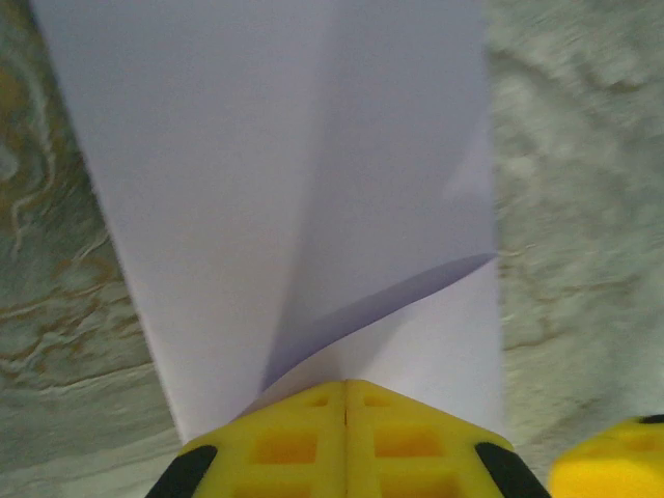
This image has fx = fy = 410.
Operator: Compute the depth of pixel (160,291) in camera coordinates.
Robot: ~8.2 cm.
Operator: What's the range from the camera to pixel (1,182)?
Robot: ~6.7 cm.
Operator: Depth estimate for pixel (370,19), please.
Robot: ~9.2 cm.
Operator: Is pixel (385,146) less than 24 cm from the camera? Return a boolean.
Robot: True
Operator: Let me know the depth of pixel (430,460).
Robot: ~5.9 cm.
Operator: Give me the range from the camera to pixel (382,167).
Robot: ~10.1 cm.
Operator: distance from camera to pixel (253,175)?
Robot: ~8.6 cm.
